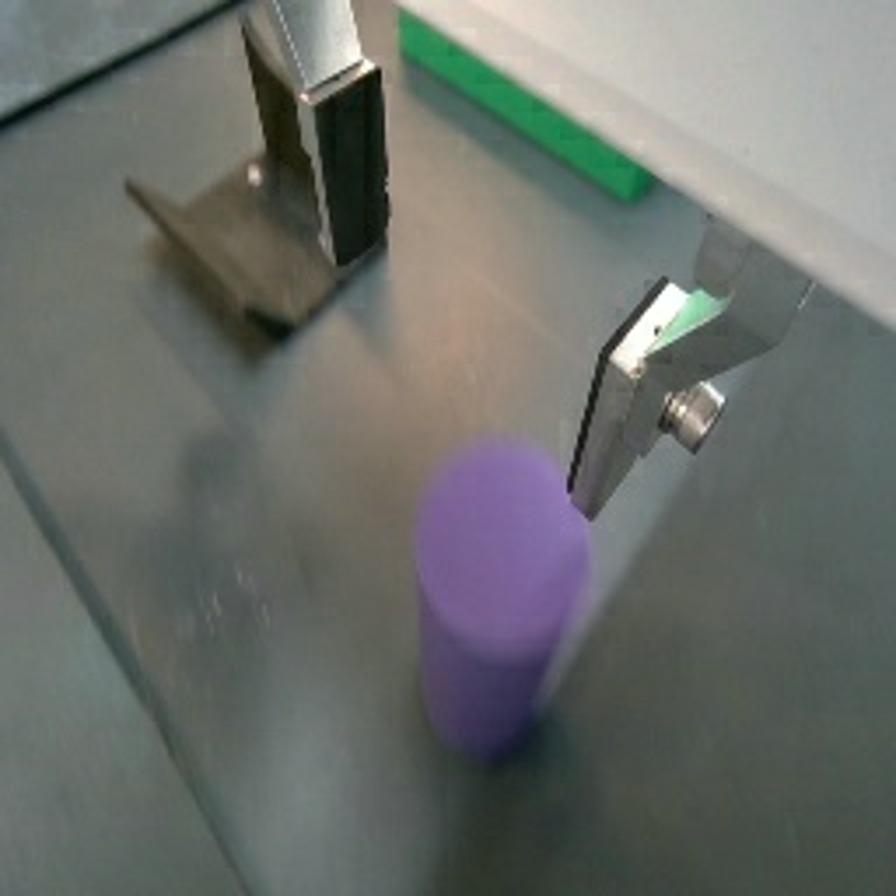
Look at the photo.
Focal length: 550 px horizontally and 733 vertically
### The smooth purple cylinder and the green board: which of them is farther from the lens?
The green board is deeper.

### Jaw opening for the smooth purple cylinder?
It's about 4.2 cm across.

